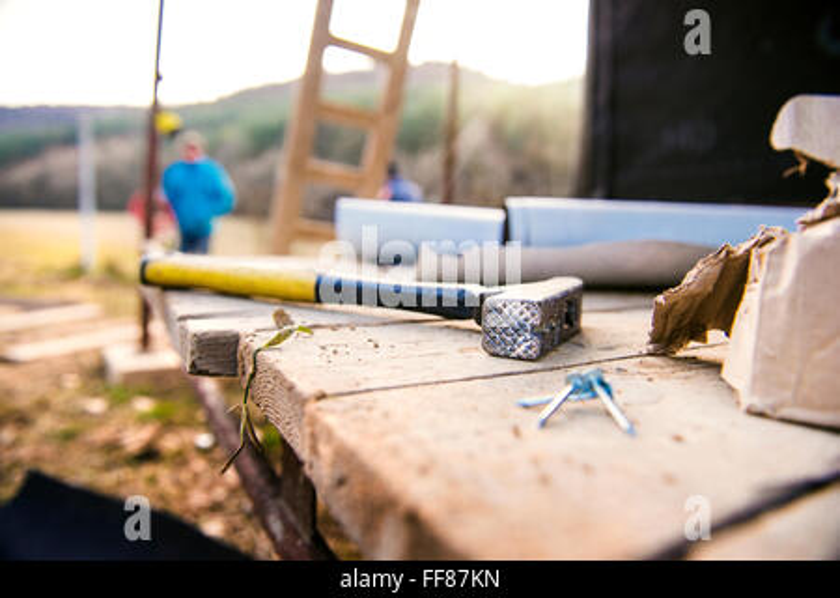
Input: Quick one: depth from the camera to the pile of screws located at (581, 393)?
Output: Around 39.0 cm.
